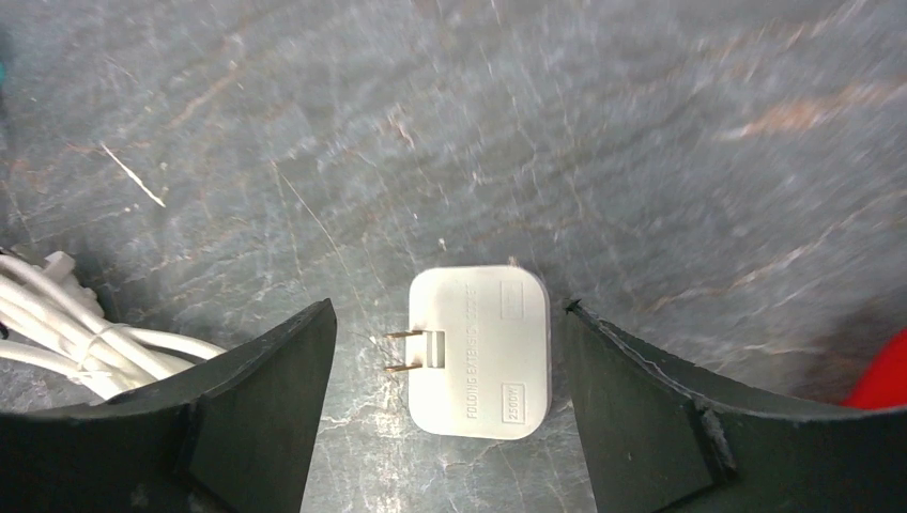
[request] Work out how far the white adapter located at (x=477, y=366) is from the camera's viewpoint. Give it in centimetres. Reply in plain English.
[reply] In camera coordinates, the white adapter located at (x=477, y=366) has a depth of 17.3 centimetres.
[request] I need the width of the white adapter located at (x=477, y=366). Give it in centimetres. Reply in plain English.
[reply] The white adapter located at (x=477, y=366) has a width of 5.7 centimetres.
